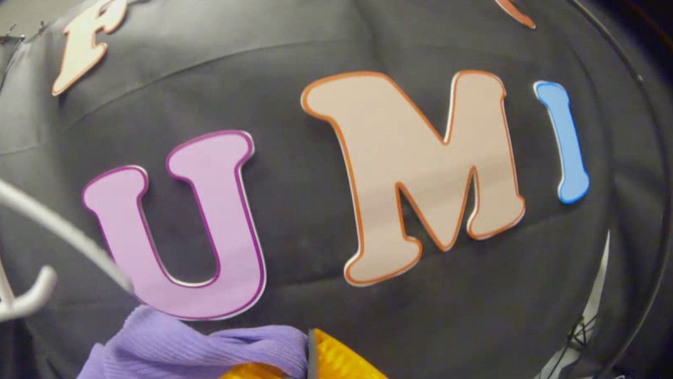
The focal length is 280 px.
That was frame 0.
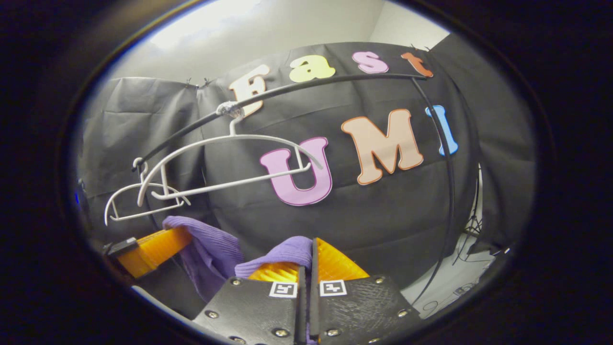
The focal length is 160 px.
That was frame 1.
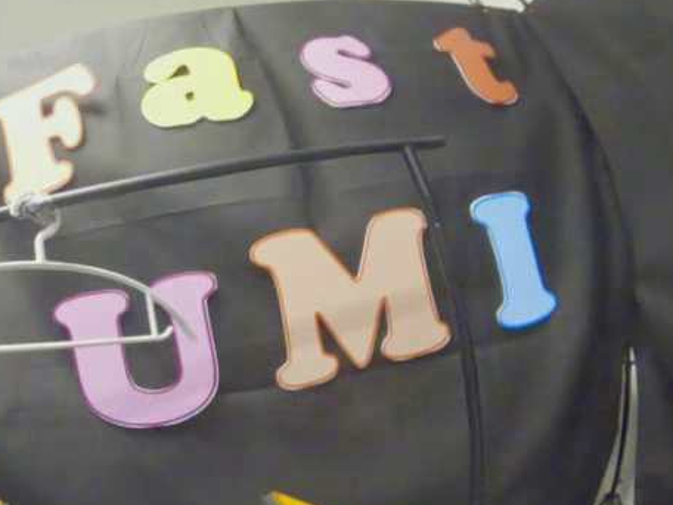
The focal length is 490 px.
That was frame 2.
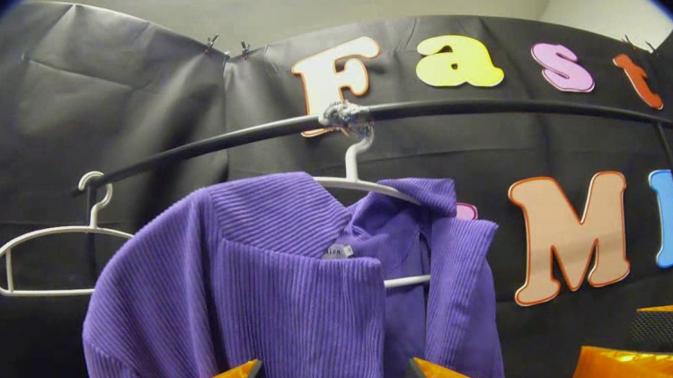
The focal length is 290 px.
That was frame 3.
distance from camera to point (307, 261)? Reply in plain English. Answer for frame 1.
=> Roughly 9.5 cm from the viewpoint.
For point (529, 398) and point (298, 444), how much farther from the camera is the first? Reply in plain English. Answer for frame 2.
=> Something like 11.7 cm.
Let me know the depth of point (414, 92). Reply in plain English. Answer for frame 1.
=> I'd estimate 51.7 cm.
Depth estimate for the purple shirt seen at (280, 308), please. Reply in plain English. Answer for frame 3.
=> The depth is 14.5 cm.
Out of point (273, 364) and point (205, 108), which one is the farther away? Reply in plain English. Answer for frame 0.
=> Point (205, 108) sits farther back.
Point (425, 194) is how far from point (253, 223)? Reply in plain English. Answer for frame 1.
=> Around 82.1 cm, point to point.
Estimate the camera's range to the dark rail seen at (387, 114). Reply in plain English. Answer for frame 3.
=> About 25.3 cm.
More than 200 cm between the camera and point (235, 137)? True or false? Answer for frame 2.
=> False
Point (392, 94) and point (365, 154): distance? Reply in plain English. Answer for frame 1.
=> It's about 37.8 cm.
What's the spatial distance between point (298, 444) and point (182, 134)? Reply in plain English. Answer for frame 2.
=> That's roughly 70.5 cm.
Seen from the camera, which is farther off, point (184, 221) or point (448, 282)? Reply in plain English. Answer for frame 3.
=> That would be point (448, 282).
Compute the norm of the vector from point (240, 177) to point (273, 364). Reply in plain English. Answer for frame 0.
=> Approximately 26.2 cm.
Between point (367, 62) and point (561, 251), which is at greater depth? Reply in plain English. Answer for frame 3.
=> That would be point (367, 62).
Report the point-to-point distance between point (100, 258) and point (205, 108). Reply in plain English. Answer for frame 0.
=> 30.8 cm or so.
